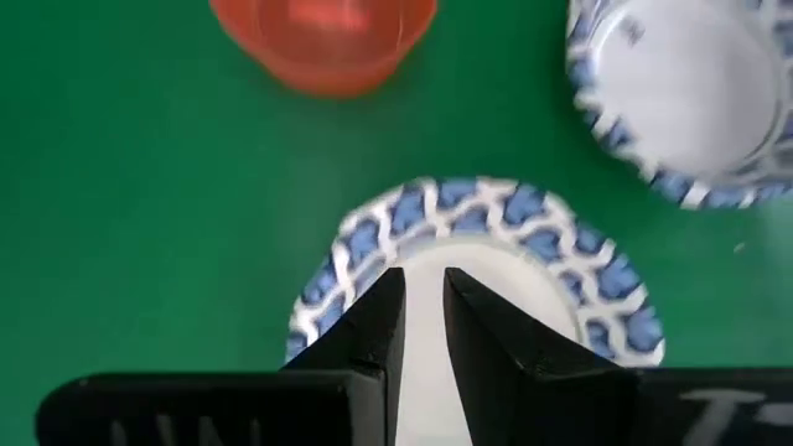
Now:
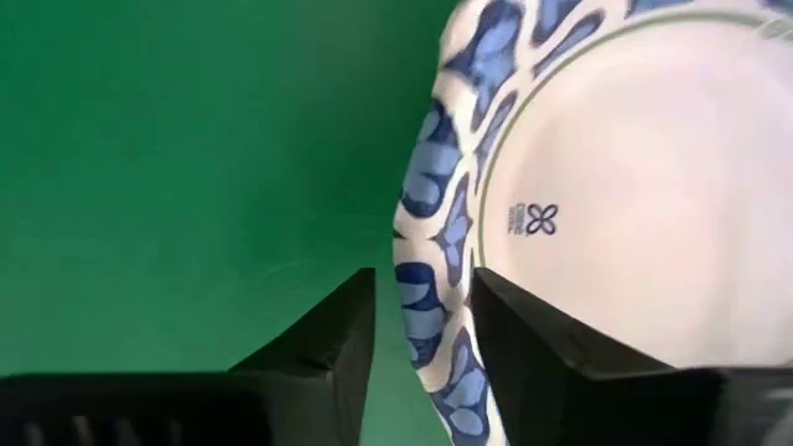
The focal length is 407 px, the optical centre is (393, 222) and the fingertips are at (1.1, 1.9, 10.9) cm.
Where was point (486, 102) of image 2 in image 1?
[358, 259]
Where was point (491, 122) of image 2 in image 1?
[365, 269]
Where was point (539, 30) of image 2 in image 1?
[394, 232]
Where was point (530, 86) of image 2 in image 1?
[395, 256]
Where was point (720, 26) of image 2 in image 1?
[503, 252]
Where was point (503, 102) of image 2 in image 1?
[374, 261]
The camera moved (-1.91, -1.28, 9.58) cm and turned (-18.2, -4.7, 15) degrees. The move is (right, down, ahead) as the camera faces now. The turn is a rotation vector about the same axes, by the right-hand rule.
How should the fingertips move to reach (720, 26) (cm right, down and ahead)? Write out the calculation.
In image 1: (503, 252)
Lens distortion: small
Corrected for the turn = (503, 252) rotated by (18.2, 4.7, -15) degrees = (531, 84)
Shift in x = 531 - 720 = -189 px
Pixels from centre = 531 - 393 = 138 px
Depth = (focal length * move right - pixels from centre * move ahead) / shift = (407 * (-1.91) - 138 * 9.58) / (-189) = (-777.37 - 1322.04) / (-189) = -2099.41 / (-189) = 11.1 cm
Right of the camera ≈ 9.1 cm
Down from the camera ≈ -5.4 cm
Offset = (right, down, depth) - fingertips = (9.1, -5.4, 11.1) - (1.1, 1.9, 10.9) = (8.0, -7.3, 0.2) cm
If I closed now, would that point be between the fingertips? no
